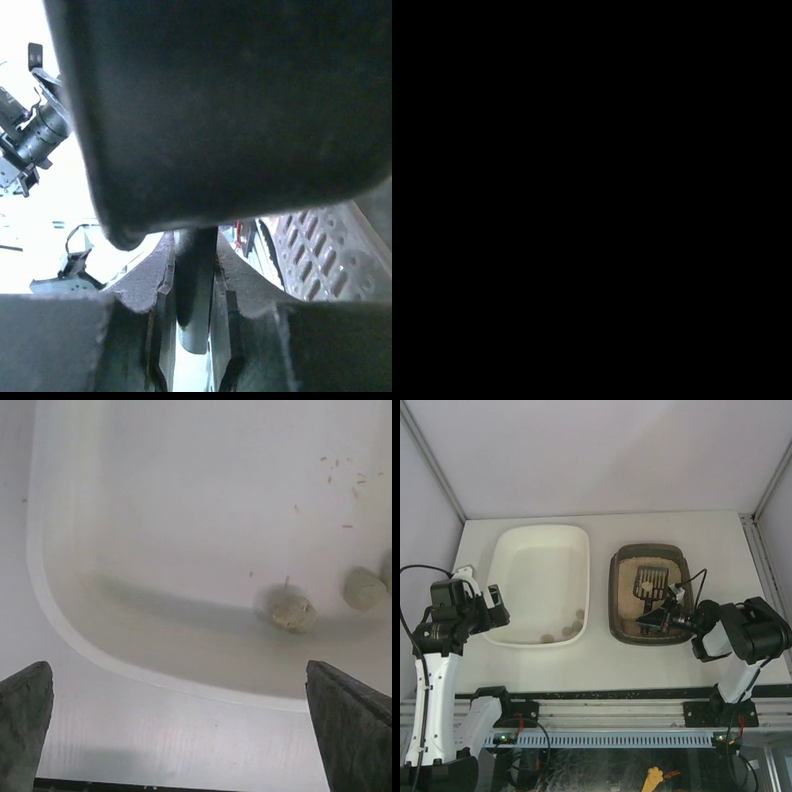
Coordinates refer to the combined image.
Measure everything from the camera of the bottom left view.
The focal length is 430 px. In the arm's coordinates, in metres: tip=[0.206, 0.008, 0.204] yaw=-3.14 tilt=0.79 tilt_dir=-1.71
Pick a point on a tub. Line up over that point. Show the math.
Tub: pixel (160, 518)
Where the gripper would land: (147, 620)
Offset right in the image ≈ 0.011 m
Offset up in the image ≈ 0.078 m
Image right, in the arm's axes = (cos(yaw), sin(yaw)) = (cos(-3.14), sin(-3.14)) = (-1.000, -0.002)
Image up, in the arm's axes = (-sin(yaw), cos(yaw)) = (0.002, -1.000)
Move = offset right × image right + offset up × image up = 0.011 × (-1.000, -0.002) + 0.078 × (0.002, -1.000) = (-0.011, -0.078) m
New position = tip + move = (0.206, 0.008) + (-0.011, -0.078) = (0.195, -0.070) m
Length of the move = √((-0.011)² + (-0.078)²) = 0.079 m
Lined up before moving (within 0.02 m)? 0.079 ≥ 0.02, so no
